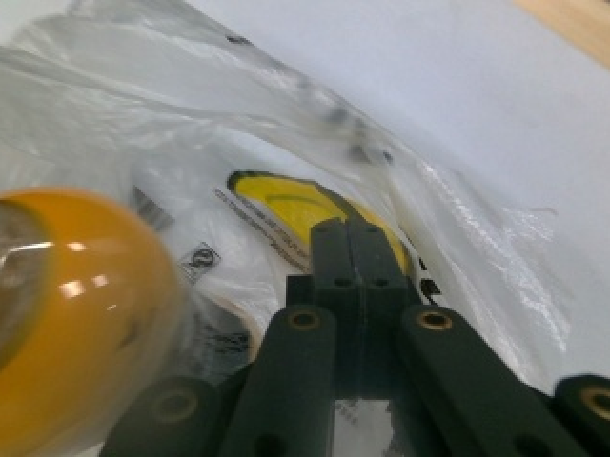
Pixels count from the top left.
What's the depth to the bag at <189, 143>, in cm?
23.1 centimeters
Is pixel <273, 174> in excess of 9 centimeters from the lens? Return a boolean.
true
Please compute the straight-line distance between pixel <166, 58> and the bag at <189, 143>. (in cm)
7.5 centimeters
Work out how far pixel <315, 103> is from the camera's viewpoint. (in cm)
23.4 centimeters
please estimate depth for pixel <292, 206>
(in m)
0.201 meters
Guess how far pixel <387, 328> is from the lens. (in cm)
7.9 centimeters
